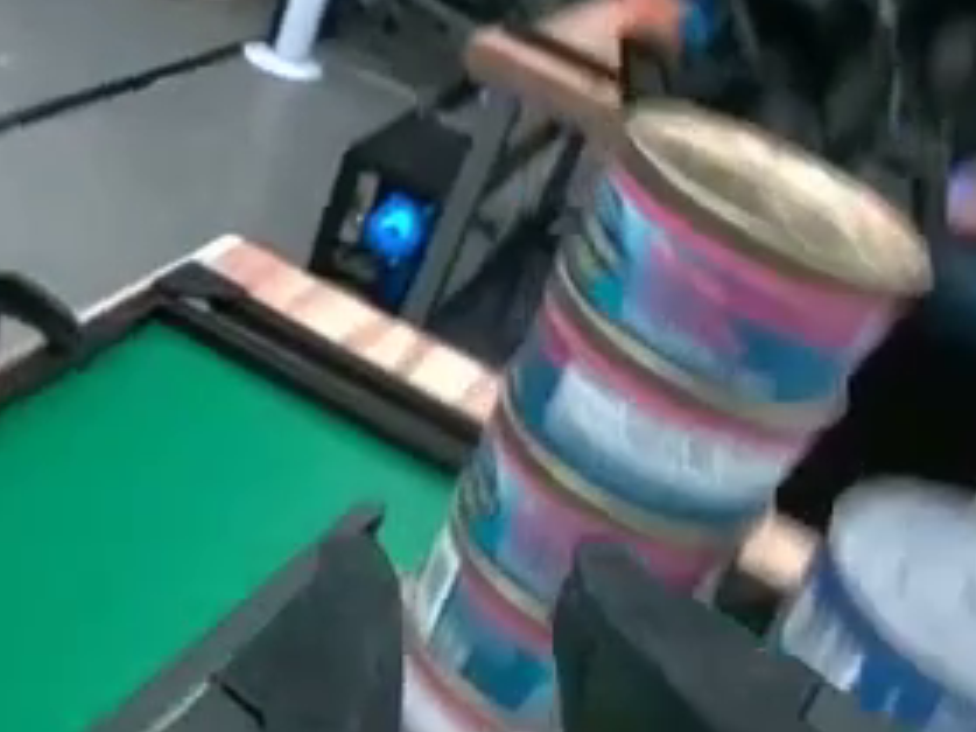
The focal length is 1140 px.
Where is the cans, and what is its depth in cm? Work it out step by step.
Location: (694, 397)
Opposite edges: (522, 343), (775, 485)
Apparent size = sqrt((775 - 522)**2 + (485 - 343)**2) = 290 px
Real size ~ 7.6 cm
Depth = focal length * real size / apparent size = 1140 * 7.6 / 290 = 29.9 cm
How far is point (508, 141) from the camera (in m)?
2.28
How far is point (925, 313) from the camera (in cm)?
212.1
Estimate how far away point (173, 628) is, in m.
0.65
